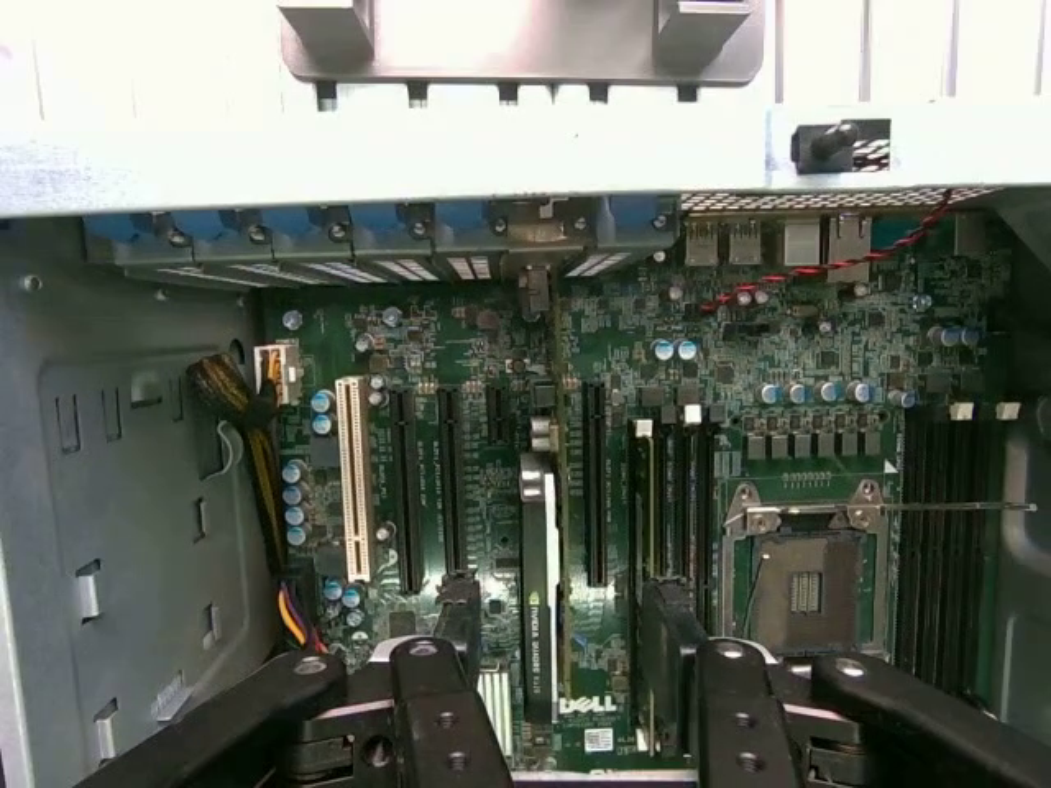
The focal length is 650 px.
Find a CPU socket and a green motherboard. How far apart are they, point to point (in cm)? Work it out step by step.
CPU socket: pixel (805, 577), depth ≈ 29.0 cm
Green motherboard: pixel (789, 376), depth ≈ 28.2 cm
Offset in the image plane ≈ 9.1 cm
Depth offset = 29.0 - 28.2 = 0.8 cm
Straight-line distance = √(offset in the image plane² + depth offset²) = √(9.1² + 0.8²) = 9.1 cm
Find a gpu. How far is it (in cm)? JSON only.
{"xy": [539, 577], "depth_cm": 22.2}
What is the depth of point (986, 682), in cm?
29.8
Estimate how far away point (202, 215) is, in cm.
14.9
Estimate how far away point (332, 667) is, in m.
0.098
